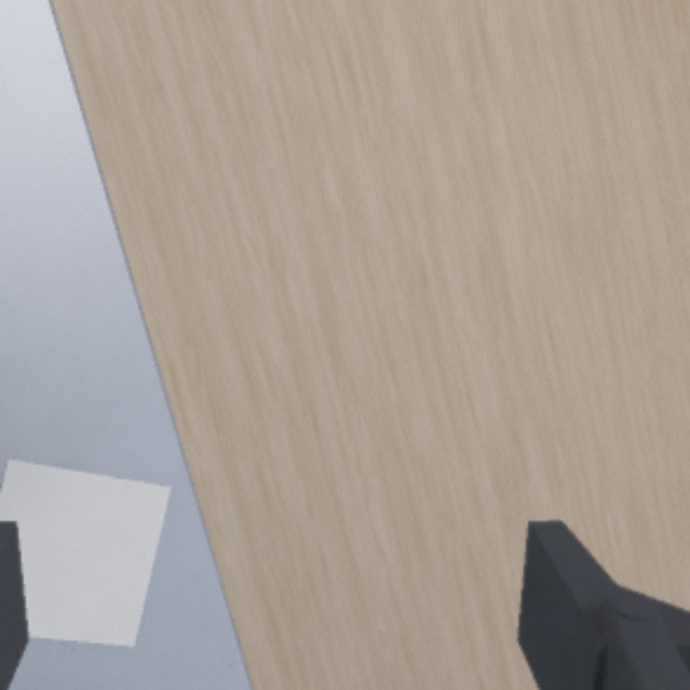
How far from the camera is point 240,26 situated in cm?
107.8

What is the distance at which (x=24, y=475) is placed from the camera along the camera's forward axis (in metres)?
0.305

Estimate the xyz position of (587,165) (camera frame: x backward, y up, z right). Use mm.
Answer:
(-1344, 260, 349)

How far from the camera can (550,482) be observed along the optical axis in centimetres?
134.7

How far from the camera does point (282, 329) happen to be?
1.128m

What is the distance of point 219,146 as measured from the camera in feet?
3.525

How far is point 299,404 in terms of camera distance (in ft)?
3.757

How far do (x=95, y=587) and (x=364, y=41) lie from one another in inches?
38.31

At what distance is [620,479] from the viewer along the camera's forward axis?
1411mm

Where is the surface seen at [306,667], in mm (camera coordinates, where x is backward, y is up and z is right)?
(-1172, -423, -51)

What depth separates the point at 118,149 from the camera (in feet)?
3.333

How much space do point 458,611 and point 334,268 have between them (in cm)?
52.0
